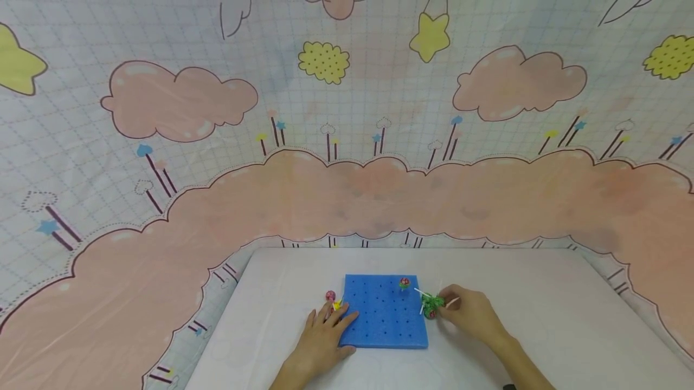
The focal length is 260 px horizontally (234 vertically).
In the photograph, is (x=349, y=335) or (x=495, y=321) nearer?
(x=495, y=321)

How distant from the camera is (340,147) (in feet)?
1.888

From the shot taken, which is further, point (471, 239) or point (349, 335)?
point (471, 239)

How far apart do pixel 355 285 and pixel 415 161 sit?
1.273ft

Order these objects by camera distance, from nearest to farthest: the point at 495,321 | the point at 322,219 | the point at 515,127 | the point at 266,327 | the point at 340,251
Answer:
the point at 495,321 → the point at 515,127 → the point at 266,327 → the point at 322,219 → the point at 340,251

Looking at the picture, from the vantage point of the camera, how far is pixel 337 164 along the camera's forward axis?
0.608 m

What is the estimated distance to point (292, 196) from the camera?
0.682 m

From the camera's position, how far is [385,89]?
19.01 inches

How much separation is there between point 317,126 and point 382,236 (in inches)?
16.51

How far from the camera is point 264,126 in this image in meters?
0.537

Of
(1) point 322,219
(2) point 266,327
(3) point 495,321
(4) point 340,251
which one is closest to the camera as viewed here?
(3) point 495,321

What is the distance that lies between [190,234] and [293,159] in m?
0.286

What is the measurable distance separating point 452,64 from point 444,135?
0.479ft

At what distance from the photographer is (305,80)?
1.608 ft

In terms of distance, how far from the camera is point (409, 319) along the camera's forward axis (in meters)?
0.603

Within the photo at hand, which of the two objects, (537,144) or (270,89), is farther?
(537,144)

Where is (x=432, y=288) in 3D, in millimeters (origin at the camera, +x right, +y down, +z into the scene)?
(198, 260, 654)

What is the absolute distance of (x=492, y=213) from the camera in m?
0.706

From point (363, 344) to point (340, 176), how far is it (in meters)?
0.414

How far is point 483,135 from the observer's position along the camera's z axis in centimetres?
54.9

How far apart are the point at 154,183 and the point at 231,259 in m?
0.341

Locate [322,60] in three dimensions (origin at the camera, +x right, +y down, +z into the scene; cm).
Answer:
(-5.7, -26.6, 46.3)

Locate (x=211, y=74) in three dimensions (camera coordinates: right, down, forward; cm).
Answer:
(-23.4, -22.0, 42.6)
